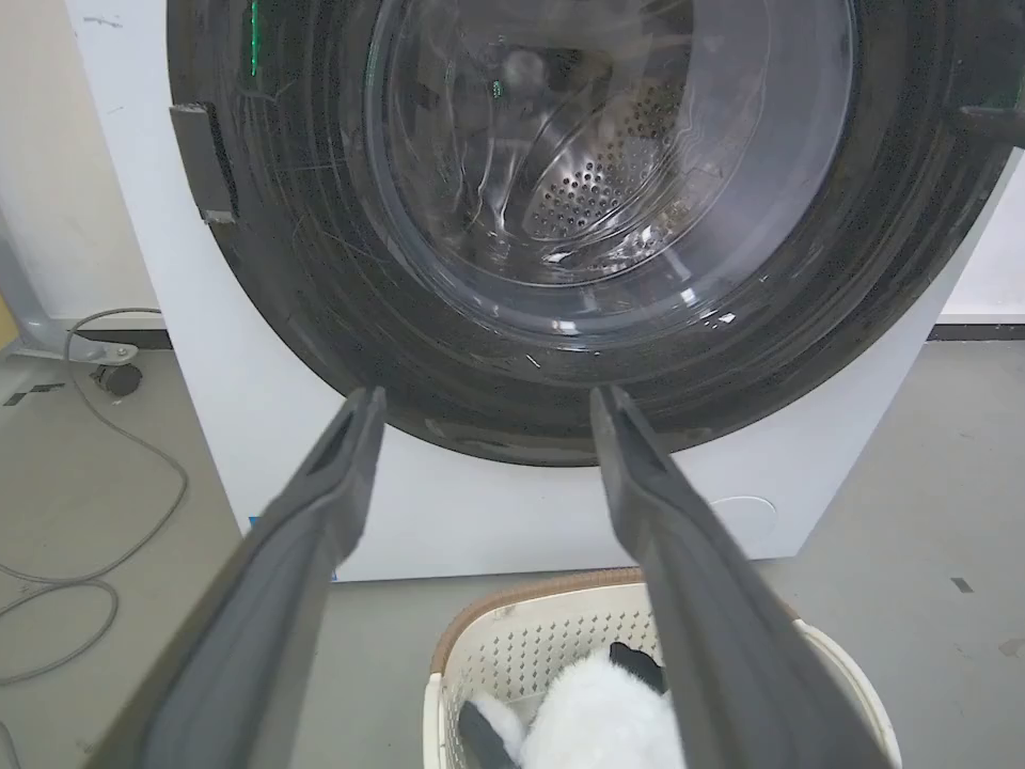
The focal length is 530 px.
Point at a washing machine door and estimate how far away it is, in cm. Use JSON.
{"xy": [299, 266], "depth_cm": 32.3}
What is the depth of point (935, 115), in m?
0.297
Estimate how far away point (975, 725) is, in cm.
48.2
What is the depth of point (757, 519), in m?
0.556
